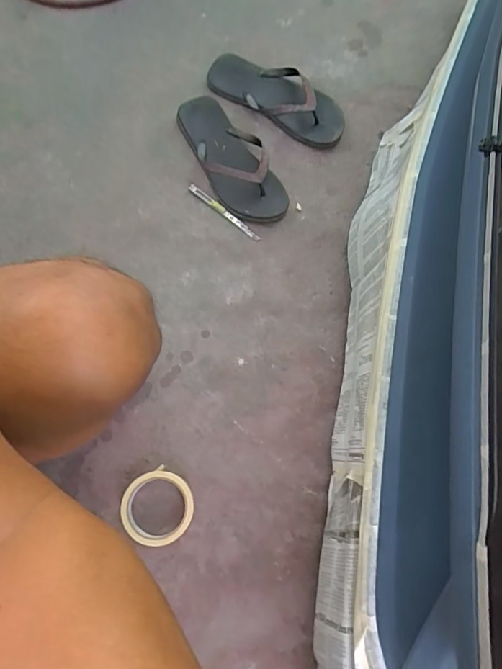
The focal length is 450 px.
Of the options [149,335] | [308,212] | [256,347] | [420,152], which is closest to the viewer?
[149,335]

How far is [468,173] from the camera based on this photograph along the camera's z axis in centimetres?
37.9

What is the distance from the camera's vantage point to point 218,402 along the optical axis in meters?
0.68

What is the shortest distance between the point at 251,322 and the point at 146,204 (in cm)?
27.2

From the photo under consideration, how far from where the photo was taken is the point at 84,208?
0.78 meters

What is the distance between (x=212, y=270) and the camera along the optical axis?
0.74m

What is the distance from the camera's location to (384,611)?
0.42 meters

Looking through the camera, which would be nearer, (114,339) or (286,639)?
(114,339)

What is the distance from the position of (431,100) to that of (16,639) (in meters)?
0.70

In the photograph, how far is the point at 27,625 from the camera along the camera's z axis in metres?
0.21

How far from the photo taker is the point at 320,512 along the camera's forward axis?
638mm

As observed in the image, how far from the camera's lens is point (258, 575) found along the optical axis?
608mm

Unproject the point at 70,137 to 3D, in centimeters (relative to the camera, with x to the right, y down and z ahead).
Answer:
(-31.3, -34.1, 79.2)

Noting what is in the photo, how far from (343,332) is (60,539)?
1.806 ft

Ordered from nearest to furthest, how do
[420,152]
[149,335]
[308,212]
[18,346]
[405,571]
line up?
[18,346]
[149,335]
[405,571]
[420,152]
[308,212]

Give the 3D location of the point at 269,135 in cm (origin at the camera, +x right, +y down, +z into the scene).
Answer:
(3.1, -34.6, 79.7)

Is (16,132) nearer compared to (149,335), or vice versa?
(149,335)

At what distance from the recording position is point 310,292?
731mm

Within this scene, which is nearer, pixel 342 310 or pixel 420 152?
pixel 420 152

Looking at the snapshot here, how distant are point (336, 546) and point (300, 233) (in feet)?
1.58

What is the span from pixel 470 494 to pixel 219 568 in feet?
1.42

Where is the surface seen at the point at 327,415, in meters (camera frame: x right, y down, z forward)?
(0.114, 0.120, 0.678)

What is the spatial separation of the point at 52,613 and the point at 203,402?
469 mm
